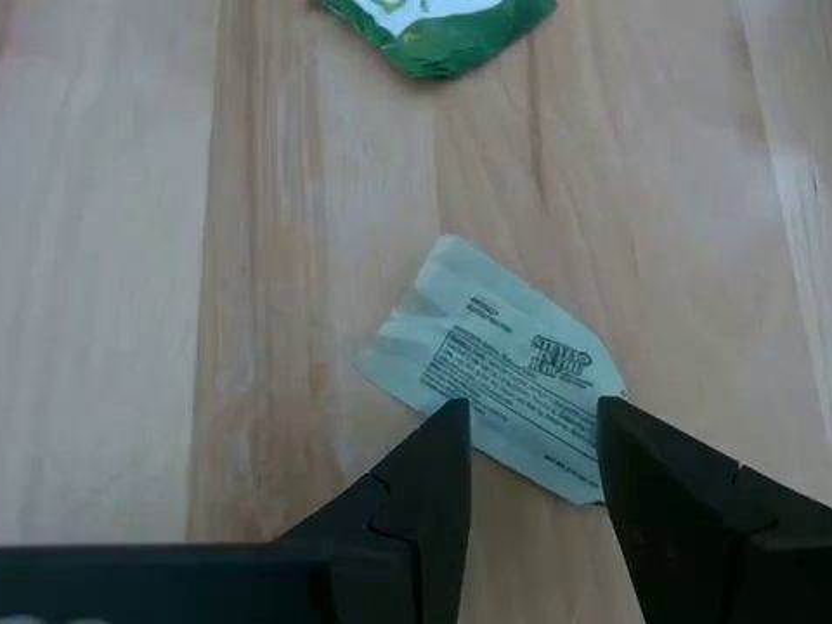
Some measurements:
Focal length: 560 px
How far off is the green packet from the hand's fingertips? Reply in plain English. The gap between the jaw tips and the green packet is about 88 millimetres.
